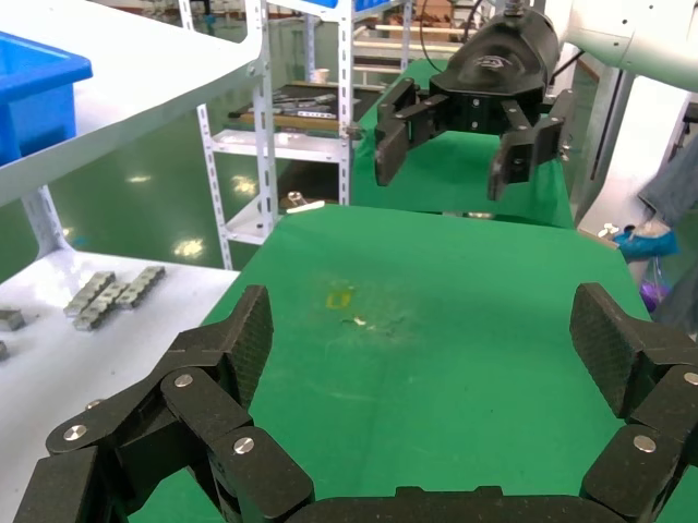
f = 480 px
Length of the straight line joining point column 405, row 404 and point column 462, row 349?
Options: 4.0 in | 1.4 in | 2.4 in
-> 4.0 in
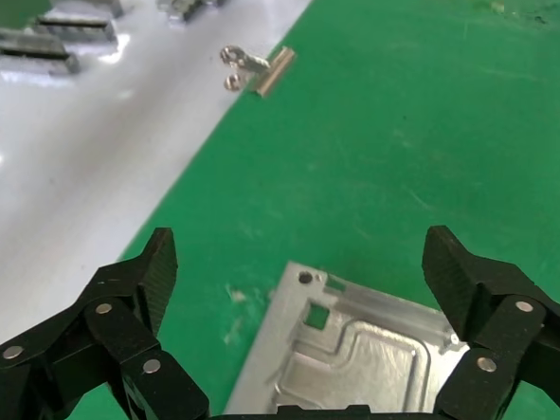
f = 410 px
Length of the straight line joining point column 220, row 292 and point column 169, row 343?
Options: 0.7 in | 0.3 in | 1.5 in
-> 1.5 in
